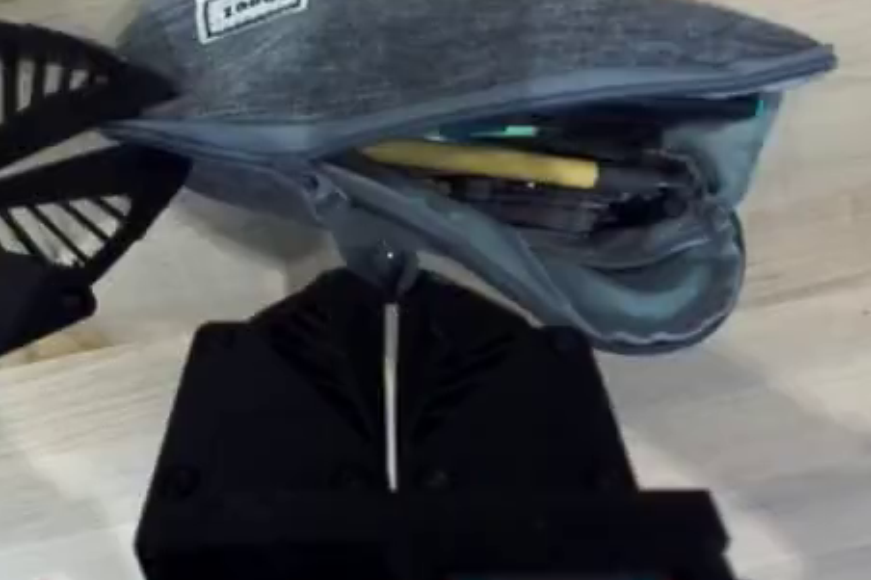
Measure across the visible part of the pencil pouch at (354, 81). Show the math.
True size: about 22.1 cm
Edges: (139, 14), (737, 201)
Size in the image = sqrt((737 - 139)^2 + (201 - 14)^2) = 627 px
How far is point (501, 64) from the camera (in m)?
0.204
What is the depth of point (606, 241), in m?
0.262
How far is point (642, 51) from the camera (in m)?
0.213
